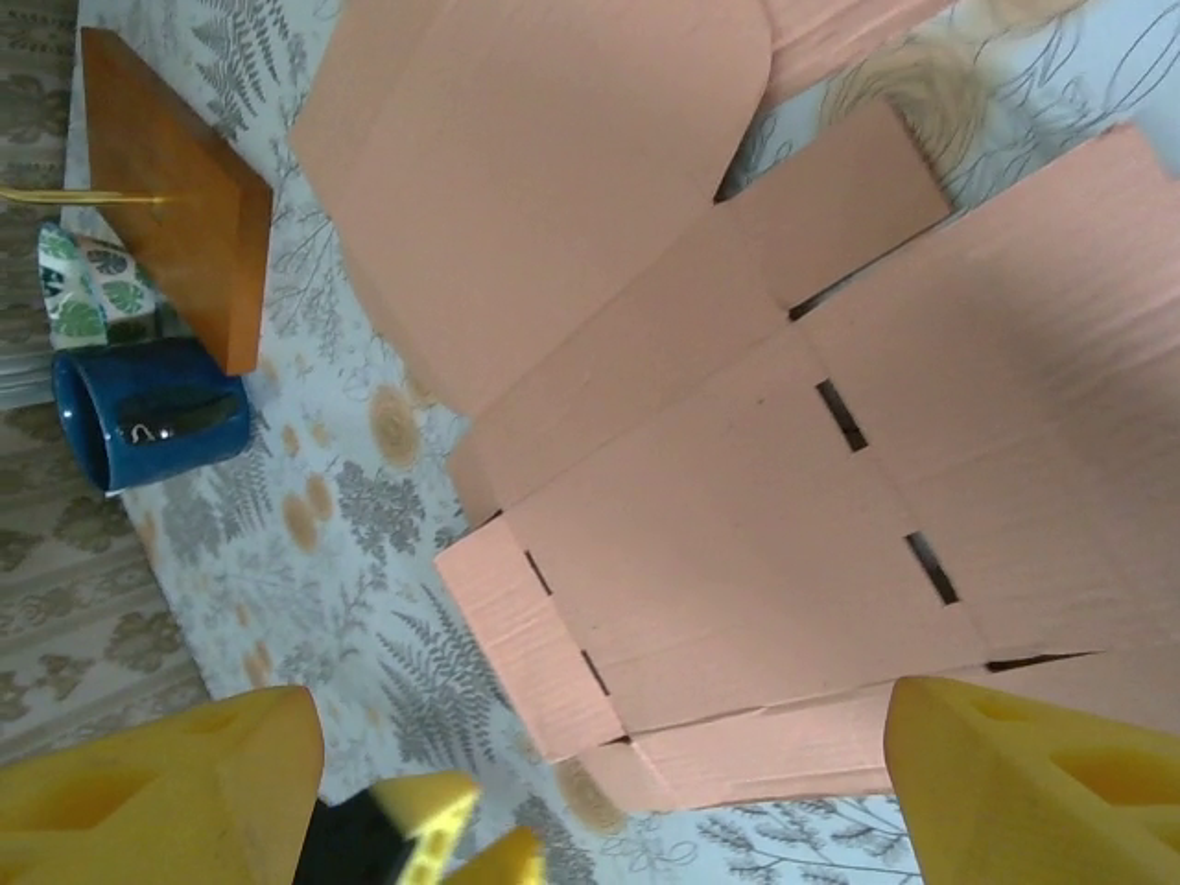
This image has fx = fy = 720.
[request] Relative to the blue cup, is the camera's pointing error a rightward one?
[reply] Yes
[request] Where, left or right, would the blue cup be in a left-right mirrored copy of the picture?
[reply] Right
